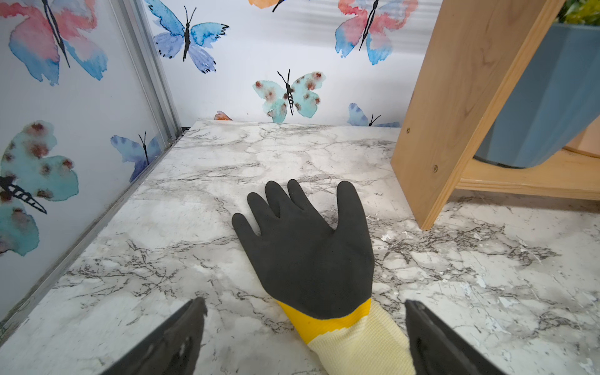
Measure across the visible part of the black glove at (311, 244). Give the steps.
Physical size ≈ 14.0 cm
Edges: (288, 196), (345, 315)
Size in pixels = √((345 - 288)² + (315 - 196)²) = 132 px
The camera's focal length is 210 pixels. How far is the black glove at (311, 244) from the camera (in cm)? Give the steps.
Distance from the camera = focal length · physical size / size in pixels = 210 · 14.0 / 132 = 22.3 cm
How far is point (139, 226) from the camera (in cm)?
24.9
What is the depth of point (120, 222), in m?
0.25
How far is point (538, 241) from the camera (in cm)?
26.6
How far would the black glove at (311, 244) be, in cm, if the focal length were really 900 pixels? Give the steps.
Distance from the camera = focal length · physical size / size in pixels = 900 · 14.0 / 132 = 95.5 cm
